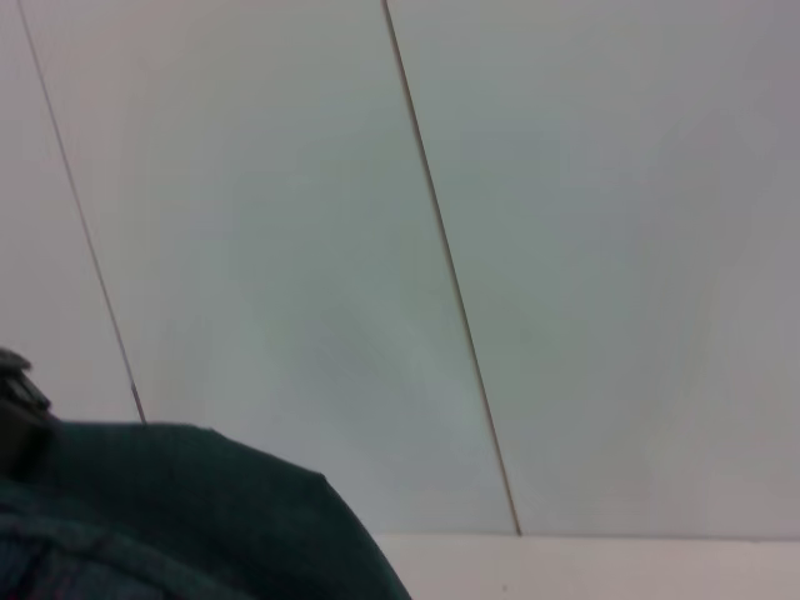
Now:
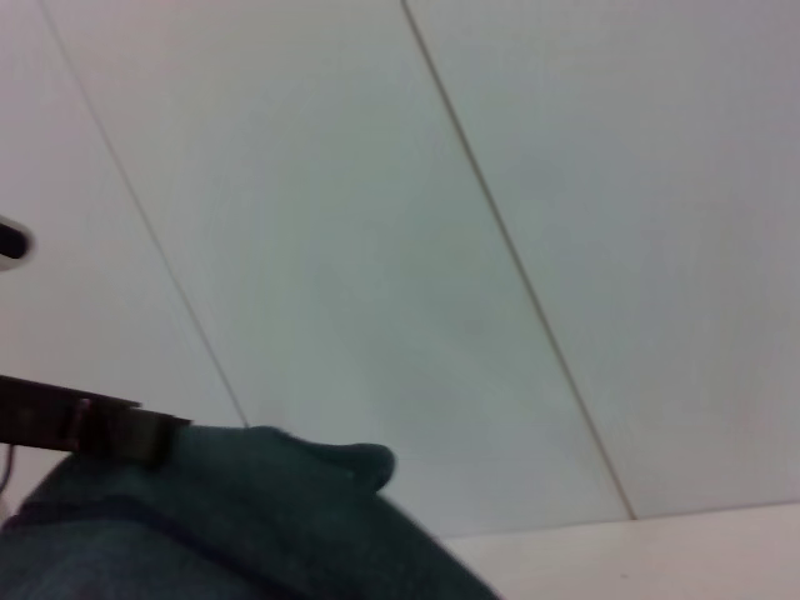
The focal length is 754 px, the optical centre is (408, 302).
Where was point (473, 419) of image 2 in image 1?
[373, 411]
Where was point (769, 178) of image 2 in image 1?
[707, 211]
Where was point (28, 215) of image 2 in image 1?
out of view
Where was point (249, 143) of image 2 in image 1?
[188, 87]
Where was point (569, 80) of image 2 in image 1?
[532, 81]
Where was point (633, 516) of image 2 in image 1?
[518, 531]
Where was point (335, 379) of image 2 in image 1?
[235, 351]
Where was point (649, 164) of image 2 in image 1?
[595, 178]
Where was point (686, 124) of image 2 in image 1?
[638, 144]
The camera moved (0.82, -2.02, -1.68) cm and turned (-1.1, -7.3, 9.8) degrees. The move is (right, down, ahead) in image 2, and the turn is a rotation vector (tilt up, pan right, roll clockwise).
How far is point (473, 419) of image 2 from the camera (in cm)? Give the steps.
Match in image 1: (373, 411)
Lens distortion: small
Without the rotation = (373, 411) rotated by (1.1, 7.3, -9.8) degrees = (487, 393)
Shift in y = 393 - 419 = -26 px
Pixels from centre = 393 - 302 = 91 px
Depth = (focal length * move down - pixels from centre * move ahead) / shift = (754 * (-2.02) - 91 * (-1.68)) / (-26) = (-1523.08 - (-152.88)) / (-26) = -1370.2 / (-26) = 52.7 cm
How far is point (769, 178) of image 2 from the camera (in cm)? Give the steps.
Match in image 1: (707, 211)
Lens distortion: small
Without the rotation = (707, 211) rotated by (1.1, 7.3, -9.8) degrees = (802, 129)
Shift in y = 129 - 178 = -49 px
Pixels from centre = 129 - 302 = -173 px
Depth = (focal length * move down - pixels from centre * move ahead) / shift = (754 * (-2.02) - (-173) * (-1.68)) / (-49) = (-1523.08 - 290.64) / (-49) = -1813.72 / (-49) = 37.0 cm
